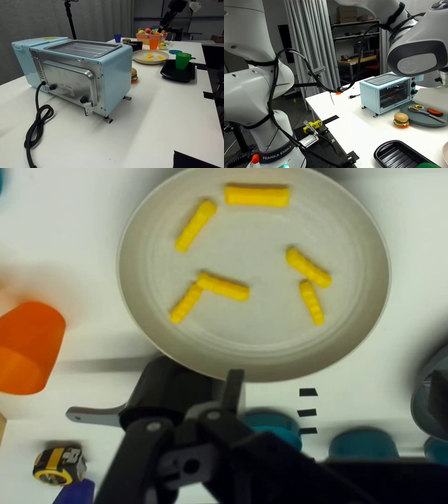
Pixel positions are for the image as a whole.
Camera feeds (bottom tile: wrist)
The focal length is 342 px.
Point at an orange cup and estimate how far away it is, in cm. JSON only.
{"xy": [20, 347], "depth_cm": 32.3}
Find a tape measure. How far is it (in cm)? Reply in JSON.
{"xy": [60, 465], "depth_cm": 54.2}
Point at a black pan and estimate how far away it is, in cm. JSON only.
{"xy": [164, 387], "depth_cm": 37.9}
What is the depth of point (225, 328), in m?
0.386
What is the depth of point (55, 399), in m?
0.491
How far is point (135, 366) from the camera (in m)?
0.440
